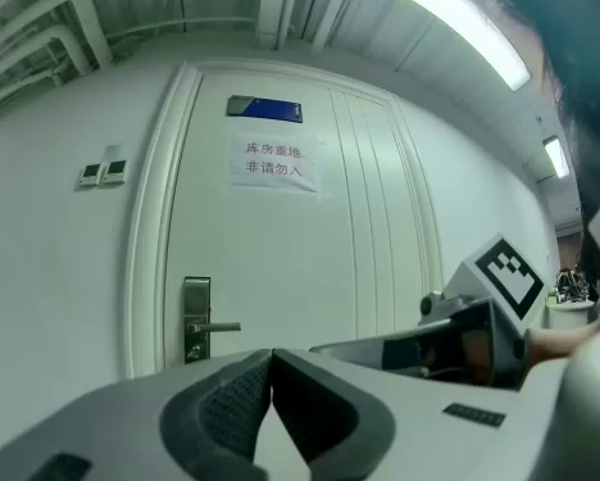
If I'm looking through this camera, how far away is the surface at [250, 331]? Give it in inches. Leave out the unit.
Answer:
18.7
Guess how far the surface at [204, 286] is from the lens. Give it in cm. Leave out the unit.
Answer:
46.3
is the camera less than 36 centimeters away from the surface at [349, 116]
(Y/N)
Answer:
N
